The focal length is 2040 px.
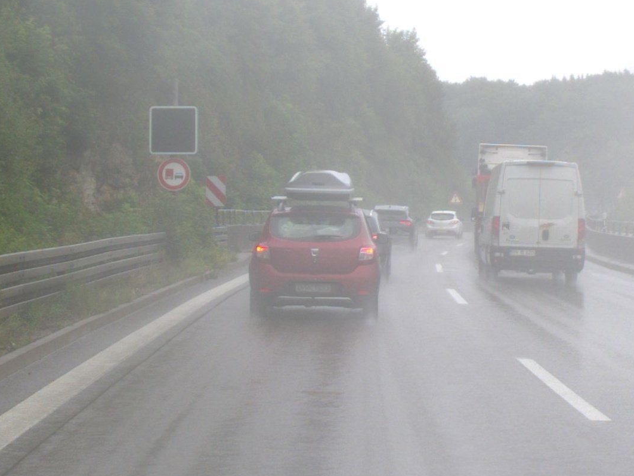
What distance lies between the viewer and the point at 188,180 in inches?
1845

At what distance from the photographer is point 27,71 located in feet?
127

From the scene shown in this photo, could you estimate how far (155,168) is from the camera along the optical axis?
154 feet

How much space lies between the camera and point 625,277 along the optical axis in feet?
158

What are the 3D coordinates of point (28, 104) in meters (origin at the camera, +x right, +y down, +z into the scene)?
(-5.23, -2.40, 37.22)

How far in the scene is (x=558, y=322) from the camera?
158ft

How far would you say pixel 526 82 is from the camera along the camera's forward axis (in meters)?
48.2

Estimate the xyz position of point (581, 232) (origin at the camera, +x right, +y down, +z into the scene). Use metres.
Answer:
(5.39, -0.12, 41.44)

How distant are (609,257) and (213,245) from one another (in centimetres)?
933

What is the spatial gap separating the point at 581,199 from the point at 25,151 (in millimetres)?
11514

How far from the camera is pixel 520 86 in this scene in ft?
158

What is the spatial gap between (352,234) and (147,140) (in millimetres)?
20936

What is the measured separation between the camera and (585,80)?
1894 inches

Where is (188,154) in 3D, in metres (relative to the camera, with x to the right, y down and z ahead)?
(-2.95, -1.91, 46.85)

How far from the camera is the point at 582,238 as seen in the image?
1632 inches
